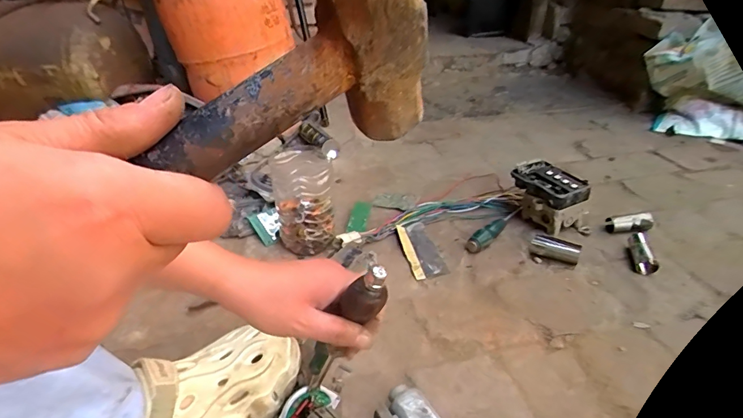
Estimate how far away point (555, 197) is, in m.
0.729
